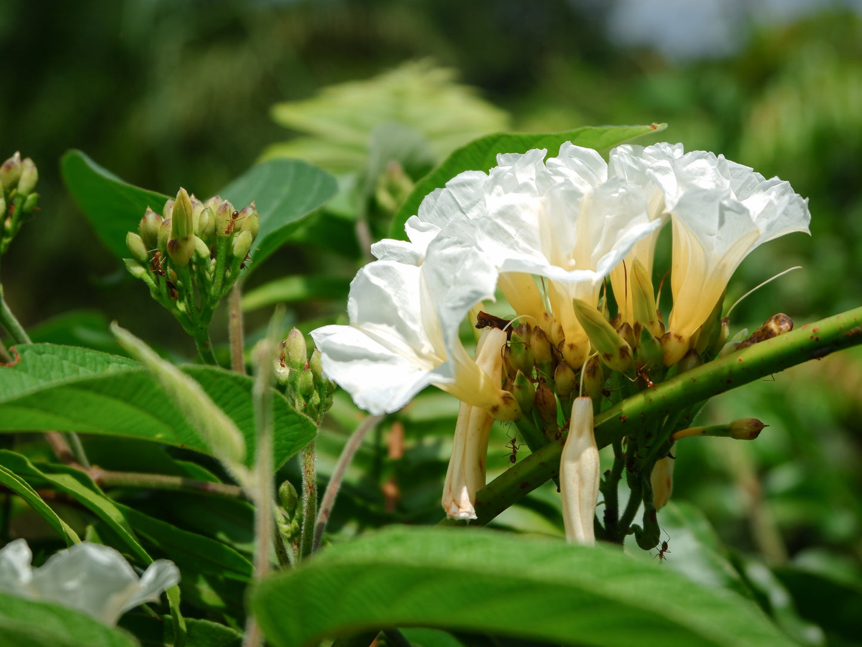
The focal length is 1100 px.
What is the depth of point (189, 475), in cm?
31.7
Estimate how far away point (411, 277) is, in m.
0.26
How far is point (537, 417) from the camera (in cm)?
26.9
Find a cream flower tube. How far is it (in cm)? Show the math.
Pixel: (719, 234)
Edges: (666, 363), (750, 168)
Span in the image = √((750 − 666)² + (363 − 168)²) = 212 px
True span ≈ 5.1 cm
Distance from the camera = focal length × true span ÷ span in the image = 1100 × 5.1 ÷ 212 = 26.5 cm
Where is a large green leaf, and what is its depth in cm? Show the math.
Pixel: (257, 184)
Edges: (73, 197), (329, 197)
Span in the image = 329 − 73 = 256 px
True span ≈ 8.5 cm
Distance from the camera = focal length × true span ÷ span in the image = 1100 × 8.5 ÷ 256 = 36.5 cm
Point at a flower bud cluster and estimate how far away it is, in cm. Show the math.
Pixel: (192, 253)
Edges: (153, 296), (253, 202)
Span in the image = √((253 − 153)² + (296 − 202)²) = 137 px
True span ≈ 3.7 cm
Distance from the camera = focal length × true span ÷ span in the image = 1100 × 3.7 ÷ 137 = 29.7 cm
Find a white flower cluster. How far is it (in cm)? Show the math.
Pixel: (553, 249)
Edges: (319, 346), (788, 184)
Span in the image = √((788 − 319)² + (346 − 184)²) = 496 px
True span ≈ 11.8 cm
Distance from the camera = focal length × true span ÷ span in the image = 1100 × 11.8 ÷ 496 = 26.2 cm
